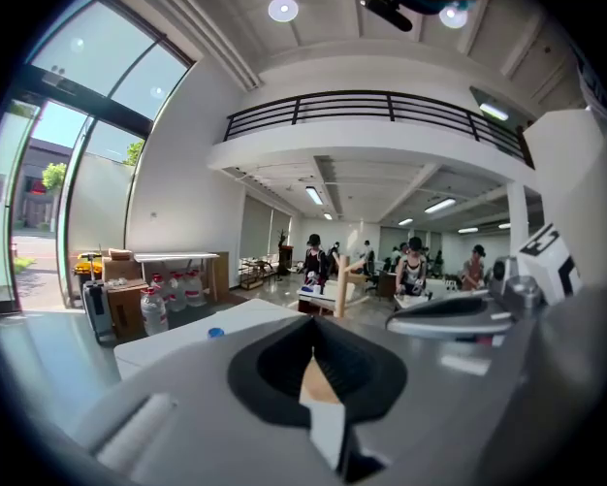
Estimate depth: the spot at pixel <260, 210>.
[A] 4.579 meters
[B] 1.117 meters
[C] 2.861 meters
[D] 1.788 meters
[A]
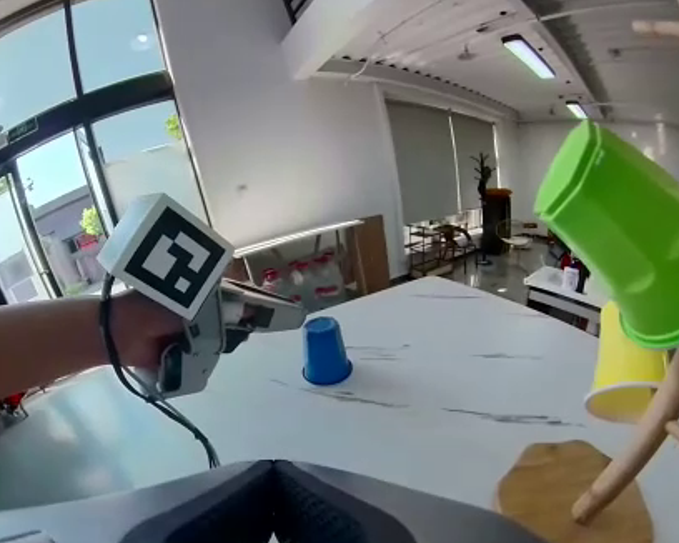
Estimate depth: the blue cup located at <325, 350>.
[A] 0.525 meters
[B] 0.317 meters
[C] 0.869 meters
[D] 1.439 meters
[B]
